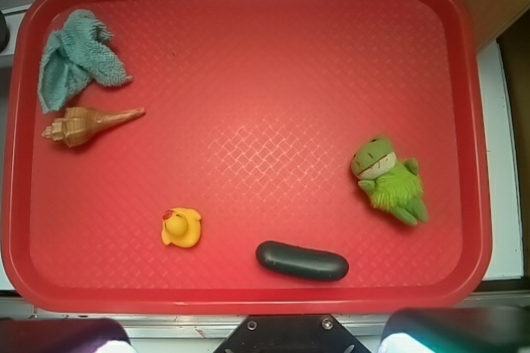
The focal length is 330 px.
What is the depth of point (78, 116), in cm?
31.4
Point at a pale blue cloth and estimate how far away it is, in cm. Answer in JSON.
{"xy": [77, 58], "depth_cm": 32.2}
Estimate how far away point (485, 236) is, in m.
0.296
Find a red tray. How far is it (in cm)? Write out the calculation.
Pixel: (241, 74)
Endpoints: (6, 145), (483, 145)
Size in pixels = 483 - 6 = 477 px
Real size ≈ 46.7 cm
Distance = focal length × real size / size in pixels = 330 × 46.7 / 477 = 32.3 cm
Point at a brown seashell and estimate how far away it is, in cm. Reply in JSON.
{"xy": [87, 126], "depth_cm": 31.6}
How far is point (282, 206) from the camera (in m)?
0.322
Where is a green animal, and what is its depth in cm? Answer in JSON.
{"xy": [390, 178], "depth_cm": 29.2}
